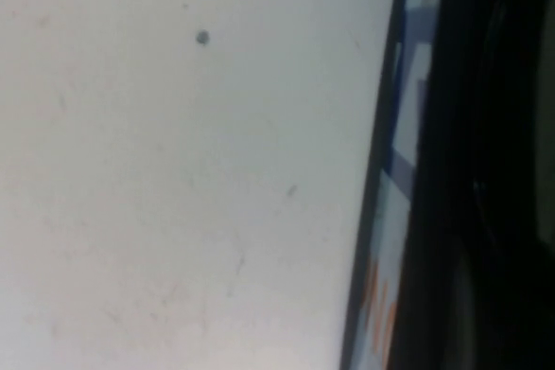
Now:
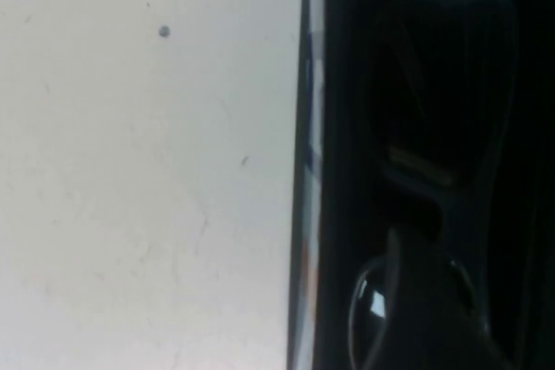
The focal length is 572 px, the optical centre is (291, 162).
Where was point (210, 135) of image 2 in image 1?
[246, 153]
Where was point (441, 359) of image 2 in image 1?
on the gripper
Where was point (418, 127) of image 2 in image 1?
[520, 155]
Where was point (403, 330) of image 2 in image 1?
on the gripper
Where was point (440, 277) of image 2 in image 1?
on the gripper
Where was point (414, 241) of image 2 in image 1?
on the gripper
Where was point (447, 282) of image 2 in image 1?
on the gripper
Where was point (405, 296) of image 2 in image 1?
on the gripper
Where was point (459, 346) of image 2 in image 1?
on the gripper
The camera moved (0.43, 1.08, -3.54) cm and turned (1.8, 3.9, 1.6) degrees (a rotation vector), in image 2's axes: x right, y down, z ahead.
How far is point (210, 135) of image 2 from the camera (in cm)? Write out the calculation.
In image 1: (246, 153)
Lens distortion: small
Corrected for the turn = (246, 153) rotated by (-1.8, -3.9, -1.6) degrees = (207, 173)
Disparity in y = 173 − 135 = 38 px
Pixels from centre = 173 − 162 = 11 px
Depth = (focal length × move down − pixels from centre × move ahead) ÷ disparity = (572 × 1.08 − 11 × (-3.54)) ÷ 38 = (617.76 − (-38.94)) ÷ 38 = 656.7 ÷ 38 = 17.3 cm
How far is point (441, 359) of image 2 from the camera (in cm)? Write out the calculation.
In image 1: it moves with the camera, so can't triangulate
Estimated depth ≈ 6.4 cm
